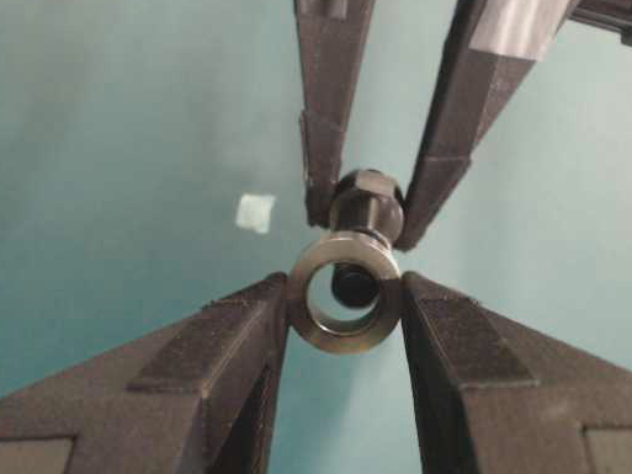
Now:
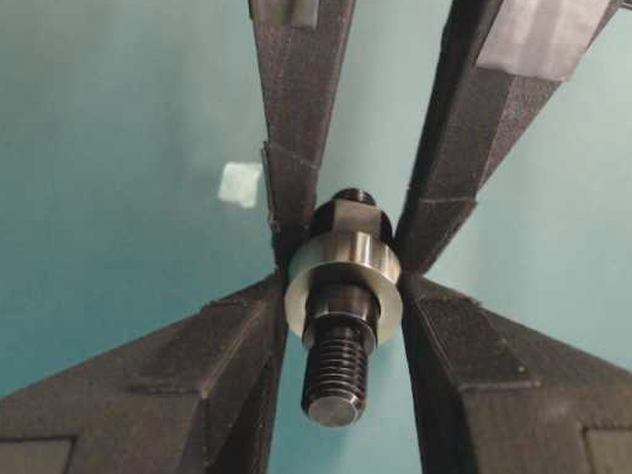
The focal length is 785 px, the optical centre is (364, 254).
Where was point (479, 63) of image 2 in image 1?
[472, 46]
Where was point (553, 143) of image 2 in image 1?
[536, 168]
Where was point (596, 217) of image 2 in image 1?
[575, 232]
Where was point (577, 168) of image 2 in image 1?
[557, 190]
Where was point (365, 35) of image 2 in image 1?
[368, 73]
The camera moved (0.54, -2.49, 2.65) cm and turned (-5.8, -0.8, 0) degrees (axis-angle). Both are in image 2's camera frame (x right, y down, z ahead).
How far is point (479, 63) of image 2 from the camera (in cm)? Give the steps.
Match in image 1: (472, 46)
Lens distortion: small
Corrected for the turn = (472, 46) rotated by (5.8, 0.8, 0) degrees = (487, -42)
Shift in y = -42 − 63 = -105 px
Pixels from centre = -42 − 254 = -296 px
Depth = (focal length × move down − pixels from centre × move ahead) ÷ shift = (785 × (-2.49) − (-296) × 2.65) ÷ (-105) = (-1954.65 − (-784.4)) ÷ (-105) = -1170.25 ÷ (-105) = 11.1 cm
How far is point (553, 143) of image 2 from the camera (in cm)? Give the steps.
Match in image 1: (536, 168)
Lens distortion: small
Corrected for the turn = (536, 168) rotated by (5.8, 0.8, 0) degrees = (550, 86)
Shift in y = 86 − 143 = -57 px
Pixels from centre = 86 − 254 = -168 px
Depth = (focal length × move down − pixels from centre × move ahead) ÷ shift = (785 × (-2.49) − (-168) × 2.65) ÷ (-57) = (-1954.65 − (-445.2)) ÷ (-57) = -1509.45 ÷ (-57) = 26.5 cm
